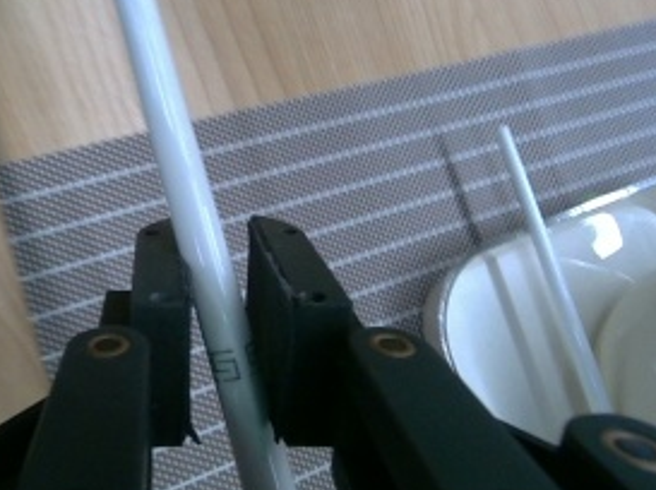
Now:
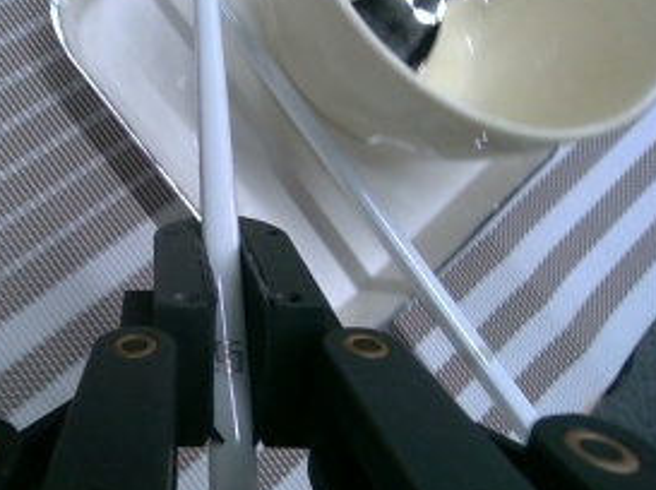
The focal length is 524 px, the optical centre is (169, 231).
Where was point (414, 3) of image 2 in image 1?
out of view
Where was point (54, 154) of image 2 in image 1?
hidden
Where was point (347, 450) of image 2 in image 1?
on the gripper
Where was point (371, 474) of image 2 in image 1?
on the gripper
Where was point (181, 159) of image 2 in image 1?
hidden
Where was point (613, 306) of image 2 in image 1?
out of view
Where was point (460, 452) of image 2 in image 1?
on the gripper
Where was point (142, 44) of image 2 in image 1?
[475, 327]
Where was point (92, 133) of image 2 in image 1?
hidden
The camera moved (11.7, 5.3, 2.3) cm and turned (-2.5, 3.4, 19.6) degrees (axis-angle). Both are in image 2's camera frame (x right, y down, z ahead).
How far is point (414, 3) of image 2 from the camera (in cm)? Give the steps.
Same point in image 1: out of view, so can't triangulate
Depth by eye ≈ 16.9 cm
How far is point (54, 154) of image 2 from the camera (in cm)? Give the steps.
Same point in image 1: hidden, so can't triangulate
Depth by eye ≈ 16.8 cm
